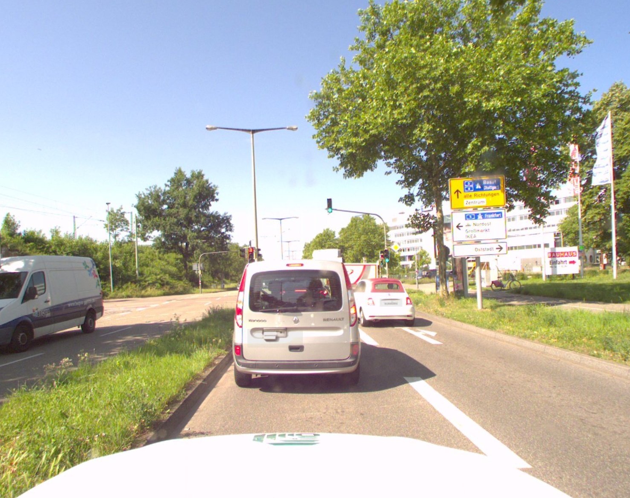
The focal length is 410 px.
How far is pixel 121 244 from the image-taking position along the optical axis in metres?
54.4

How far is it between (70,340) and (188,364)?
26.8 feet

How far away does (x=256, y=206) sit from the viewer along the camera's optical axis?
79.6 ft

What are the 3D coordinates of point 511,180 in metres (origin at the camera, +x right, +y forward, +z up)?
(7.82, 17.74, 2.66)

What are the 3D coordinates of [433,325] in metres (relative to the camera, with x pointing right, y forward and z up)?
(3.51, 12.77, -2.32)

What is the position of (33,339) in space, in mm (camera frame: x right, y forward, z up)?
(-7556, 10310, -2373)

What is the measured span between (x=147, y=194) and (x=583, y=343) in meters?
75.2

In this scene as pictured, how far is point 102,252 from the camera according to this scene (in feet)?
156

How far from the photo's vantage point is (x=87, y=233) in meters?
53.2

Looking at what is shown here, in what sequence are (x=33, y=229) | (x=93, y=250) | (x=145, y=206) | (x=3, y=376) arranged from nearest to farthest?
1. (x=3, y=376)
2. (x=33, y=229)
3. (x=93, y=250)
4. (x=145, y=206)

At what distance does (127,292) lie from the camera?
142 ft

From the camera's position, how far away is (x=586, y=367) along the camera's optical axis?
6.94 metres

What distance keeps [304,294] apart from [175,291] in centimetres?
4874

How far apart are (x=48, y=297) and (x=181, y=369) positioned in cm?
779

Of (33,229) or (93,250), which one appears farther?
(93,250)

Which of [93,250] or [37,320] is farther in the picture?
[93,250]

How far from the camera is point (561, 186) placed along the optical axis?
15020mm

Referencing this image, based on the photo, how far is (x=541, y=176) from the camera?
18.4 m

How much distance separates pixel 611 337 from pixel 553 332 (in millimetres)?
1286

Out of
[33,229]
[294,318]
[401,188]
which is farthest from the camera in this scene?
[33,229]

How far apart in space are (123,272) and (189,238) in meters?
20.7

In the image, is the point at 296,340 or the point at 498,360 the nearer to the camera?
the point at 296,340

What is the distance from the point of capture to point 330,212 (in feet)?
79.6
